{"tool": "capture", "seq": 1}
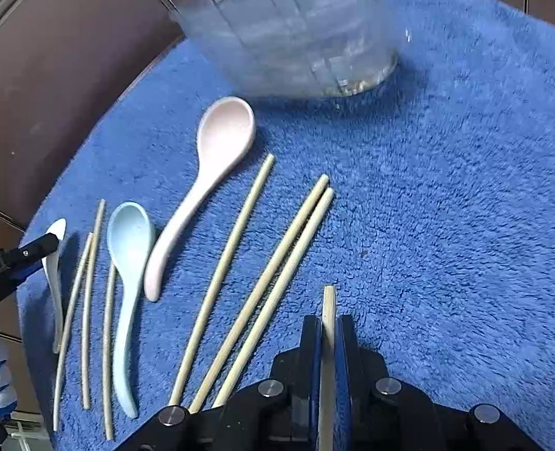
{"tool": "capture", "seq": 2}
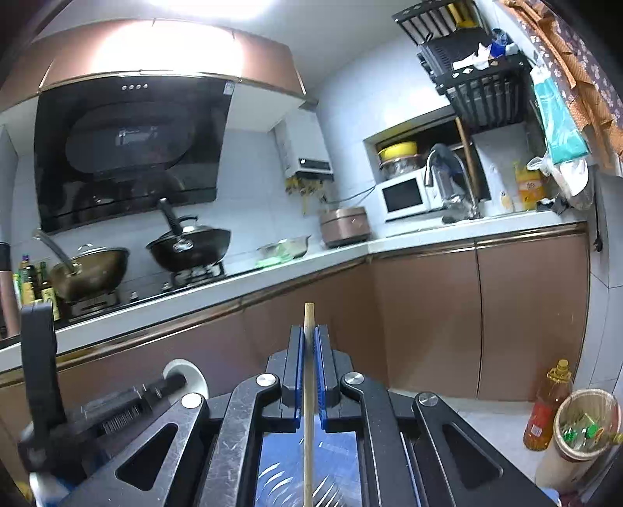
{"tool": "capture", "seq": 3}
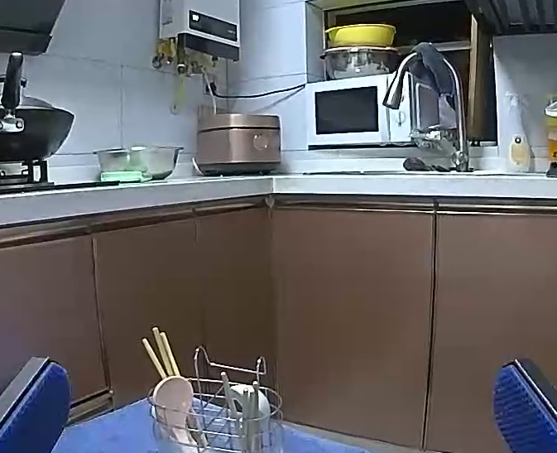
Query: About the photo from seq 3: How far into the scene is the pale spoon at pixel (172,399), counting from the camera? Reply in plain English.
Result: About 51.1 cm from the camera.
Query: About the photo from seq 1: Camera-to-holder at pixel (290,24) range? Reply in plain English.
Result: 14.1 cm from the camera.
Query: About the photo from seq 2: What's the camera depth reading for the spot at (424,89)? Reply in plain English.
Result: Its depth is about 100.8 cm.
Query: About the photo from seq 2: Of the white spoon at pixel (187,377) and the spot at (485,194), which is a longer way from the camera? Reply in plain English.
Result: It would be the spot at (485,194).
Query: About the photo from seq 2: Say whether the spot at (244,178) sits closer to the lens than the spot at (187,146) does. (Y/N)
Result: N
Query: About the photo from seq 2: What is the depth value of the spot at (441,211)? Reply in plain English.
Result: Estimated at 115.0 cm.
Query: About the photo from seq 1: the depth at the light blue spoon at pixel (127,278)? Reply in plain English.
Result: That's 19.6 cm.
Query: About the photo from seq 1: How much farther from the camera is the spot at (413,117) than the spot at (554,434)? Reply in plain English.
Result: Approximately 9.4 cm.
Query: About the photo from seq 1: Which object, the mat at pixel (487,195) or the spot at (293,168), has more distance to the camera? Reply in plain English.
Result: The spot at (293,168) is further.
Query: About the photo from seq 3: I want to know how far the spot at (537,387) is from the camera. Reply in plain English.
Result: The spot at (537,387) sits about 9.9 cm away.
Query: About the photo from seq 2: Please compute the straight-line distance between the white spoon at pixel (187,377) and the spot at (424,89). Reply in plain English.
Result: Straight line: 167.2 cm.
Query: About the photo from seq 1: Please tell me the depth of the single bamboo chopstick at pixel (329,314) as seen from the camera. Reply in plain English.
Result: It's roughly 12.9 cm from the lens.
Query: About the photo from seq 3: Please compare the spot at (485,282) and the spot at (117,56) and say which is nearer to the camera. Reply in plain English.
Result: Closer: the spot at (485,282)
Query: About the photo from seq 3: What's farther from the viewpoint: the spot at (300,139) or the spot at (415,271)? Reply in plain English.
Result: I'd go with the spot at (300,139).
